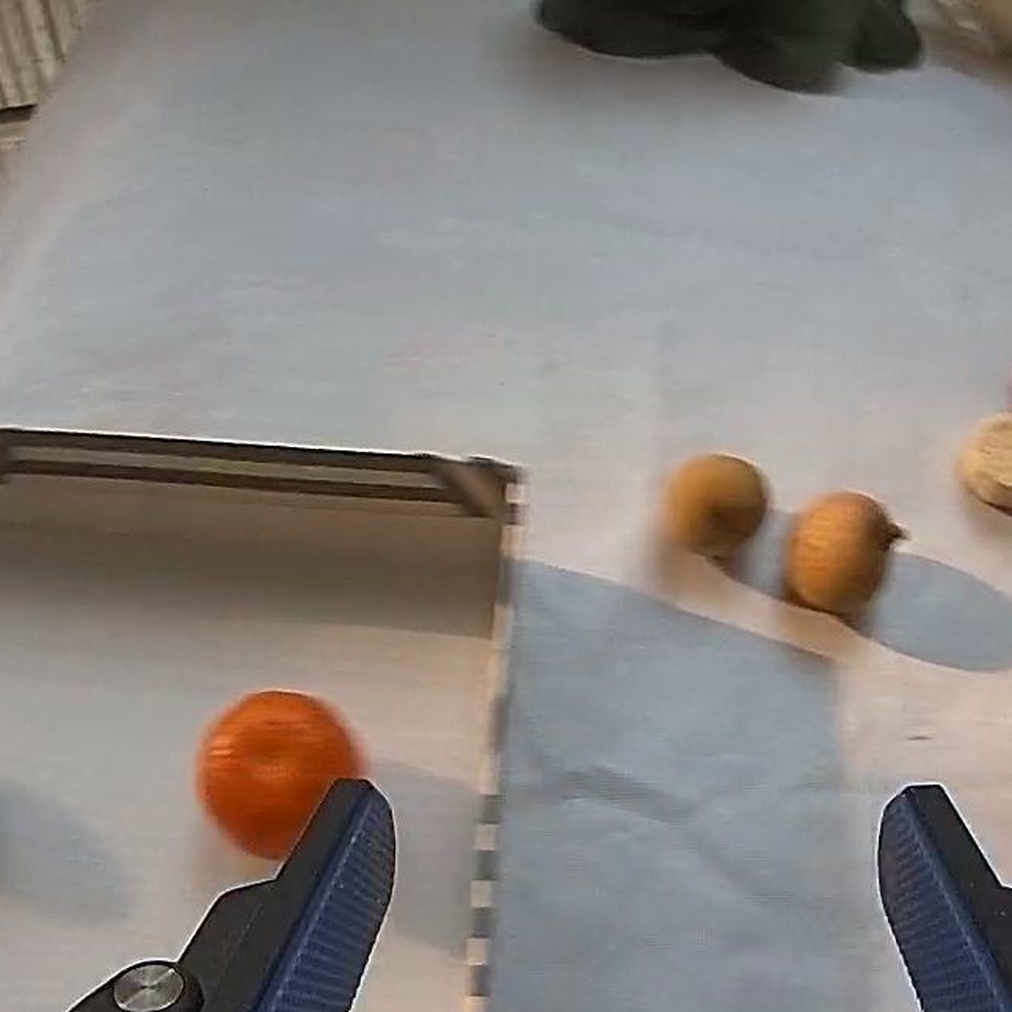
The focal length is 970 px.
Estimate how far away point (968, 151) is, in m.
0.340
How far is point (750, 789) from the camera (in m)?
0.211
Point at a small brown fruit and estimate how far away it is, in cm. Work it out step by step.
Position in the image: (709, 501)
Edges: (716, 454), (716, 557)
Span in pixels = 557 - 454 = 103 px
Physical span ≈ 2.4 cm
Depth = focal length · physical span / span in pixels = 970 · 2.4 / 103 = 22.6 cm
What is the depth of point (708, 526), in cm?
22.5
